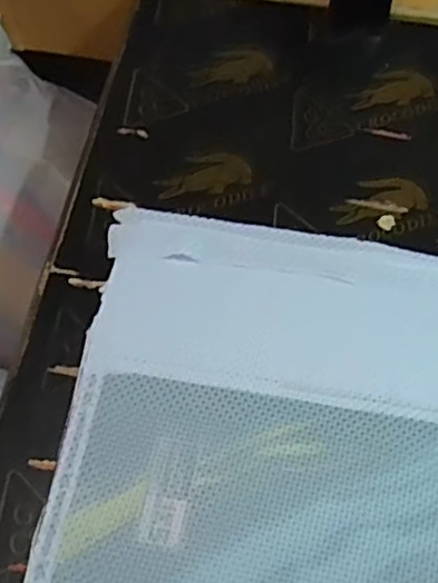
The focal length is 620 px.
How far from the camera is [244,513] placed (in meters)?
0.537

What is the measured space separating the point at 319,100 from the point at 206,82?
0.453ft

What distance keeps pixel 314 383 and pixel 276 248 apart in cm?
15.6

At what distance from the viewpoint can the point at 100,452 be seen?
562 millimetres

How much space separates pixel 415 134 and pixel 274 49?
205mm

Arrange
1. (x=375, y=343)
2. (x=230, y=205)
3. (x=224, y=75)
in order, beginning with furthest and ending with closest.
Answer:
(x=224, y=75) → (x=230, y=205) → (x=375, y=343)

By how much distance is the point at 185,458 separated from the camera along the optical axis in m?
0.558

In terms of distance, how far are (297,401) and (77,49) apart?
703mm

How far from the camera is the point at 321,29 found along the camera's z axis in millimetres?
822

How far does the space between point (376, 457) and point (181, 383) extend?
7.77 inches

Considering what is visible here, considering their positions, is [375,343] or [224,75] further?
[224,75]

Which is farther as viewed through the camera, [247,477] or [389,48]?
[389,48]

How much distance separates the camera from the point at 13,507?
54.1 cm

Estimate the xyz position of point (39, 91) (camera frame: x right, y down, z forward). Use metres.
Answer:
(-0.265, -0.291, 0.971)

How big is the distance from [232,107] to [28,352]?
380 mm

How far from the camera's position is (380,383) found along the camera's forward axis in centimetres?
59.3

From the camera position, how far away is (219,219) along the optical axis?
69.2 cm

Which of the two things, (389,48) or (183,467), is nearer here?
(183,467)

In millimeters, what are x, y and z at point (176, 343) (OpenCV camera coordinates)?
(-42, 53, 615)

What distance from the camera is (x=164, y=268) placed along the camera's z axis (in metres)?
0.655

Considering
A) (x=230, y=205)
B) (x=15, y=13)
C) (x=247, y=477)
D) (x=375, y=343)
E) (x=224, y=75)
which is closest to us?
(x=247, y=477)

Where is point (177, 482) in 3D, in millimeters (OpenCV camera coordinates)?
(-38, 174, 547)

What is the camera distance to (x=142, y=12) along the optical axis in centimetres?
85.1
